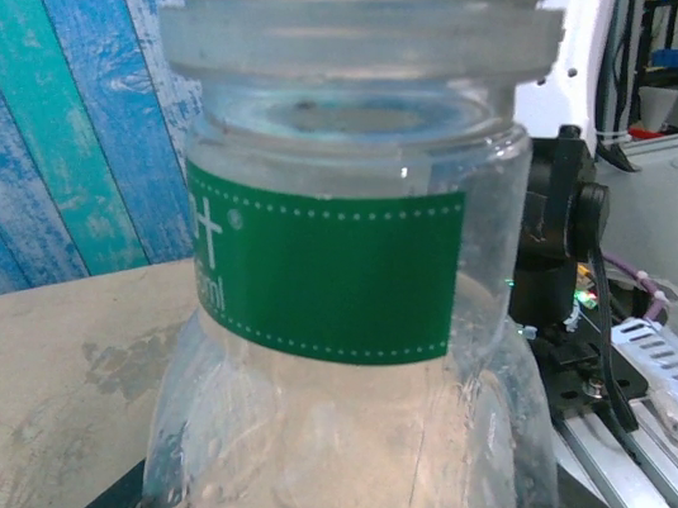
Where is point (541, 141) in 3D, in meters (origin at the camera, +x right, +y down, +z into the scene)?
(0.125, -0.070, 0.306)

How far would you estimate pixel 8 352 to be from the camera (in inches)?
18.67

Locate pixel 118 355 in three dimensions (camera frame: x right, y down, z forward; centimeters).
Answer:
(-20.0, 9.2, 44.5)

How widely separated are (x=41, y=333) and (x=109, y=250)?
6.87 inches

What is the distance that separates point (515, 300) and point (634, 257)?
0.599 ft

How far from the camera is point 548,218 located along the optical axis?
30.1 cm

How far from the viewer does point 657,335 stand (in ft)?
1.193

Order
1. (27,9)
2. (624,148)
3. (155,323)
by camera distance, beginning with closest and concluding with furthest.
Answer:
(155,323)
(27,9)
(624,148)

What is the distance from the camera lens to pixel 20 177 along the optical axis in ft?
1.943

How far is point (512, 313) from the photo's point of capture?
365 mm

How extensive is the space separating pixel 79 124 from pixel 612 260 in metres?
0.583

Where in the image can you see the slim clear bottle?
(352,384)

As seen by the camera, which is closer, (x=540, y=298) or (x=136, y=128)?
(x=540, y=298)

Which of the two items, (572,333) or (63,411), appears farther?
(63,411)

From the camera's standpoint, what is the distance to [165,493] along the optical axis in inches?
2.57

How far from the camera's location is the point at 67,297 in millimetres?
557

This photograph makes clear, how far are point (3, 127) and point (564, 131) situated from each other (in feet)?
1.923

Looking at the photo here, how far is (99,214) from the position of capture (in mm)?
624
